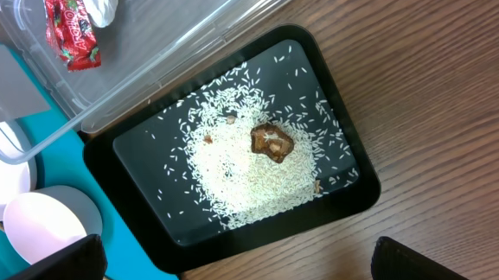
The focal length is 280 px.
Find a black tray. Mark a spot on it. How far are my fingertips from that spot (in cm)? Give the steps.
Where the fingertips would meet: at (236, 251), depth ~ 9.5 cm
Black tray: at (176, 256), depth ~ 36.0 cm
Forward = object depth - fingertip depth = 36.0 - 9.5 = 26.5 cm
Right of the fingertips ~ -7.7 cm
Down from the fingertips ~ 10.4 cm
Total distance = sqrt(forward**2 + right**2 + down**2) = sqrt(26.5**2 + (-7.7)**2 + 10.4**2) = 29.5 cm
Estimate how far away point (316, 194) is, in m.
0.311
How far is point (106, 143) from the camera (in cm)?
33.2
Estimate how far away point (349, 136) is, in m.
0.281
